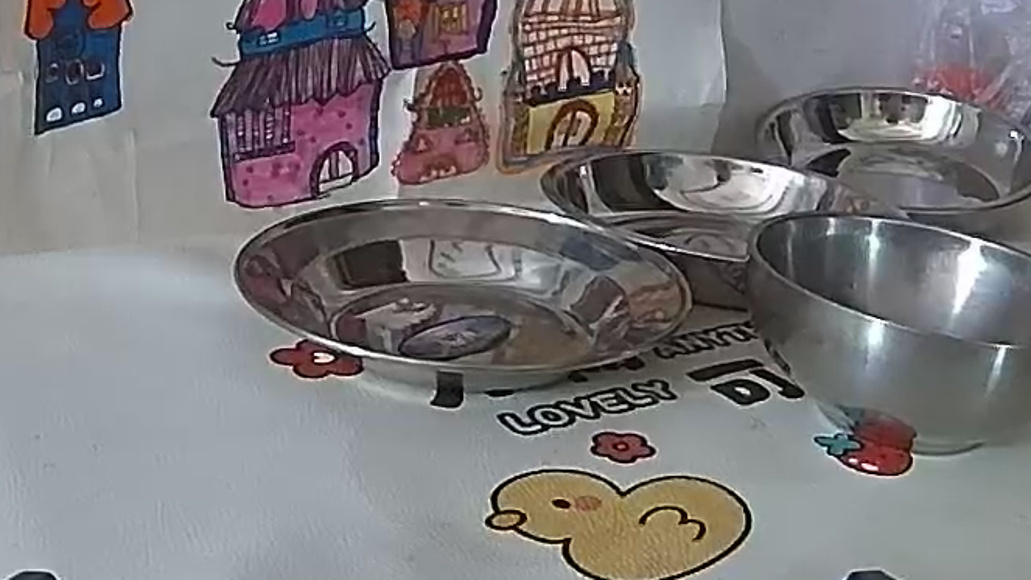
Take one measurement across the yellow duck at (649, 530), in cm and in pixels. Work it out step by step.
Physical size ≈ 7.3 cm
Endpoints: (484, 522), (748, 536)
Size in pixels = √((748 − 484)² + (536 − 522)²) = 264 px
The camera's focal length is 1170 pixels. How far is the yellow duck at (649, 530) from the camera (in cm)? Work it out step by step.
Distance from the camera = focal length × physical size / size in pixels = 1170 × 7.3 / 264 = 32.4 cm
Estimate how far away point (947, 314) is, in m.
0.390
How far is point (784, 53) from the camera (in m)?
0.651
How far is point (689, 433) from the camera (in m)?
0.362
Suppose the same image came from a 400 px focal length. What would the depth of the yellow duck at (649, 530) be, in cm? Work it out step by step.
Distance from the camera = focal length × physical size / size in pixels = 400 × 7.3 / 264 = 11.1 cm
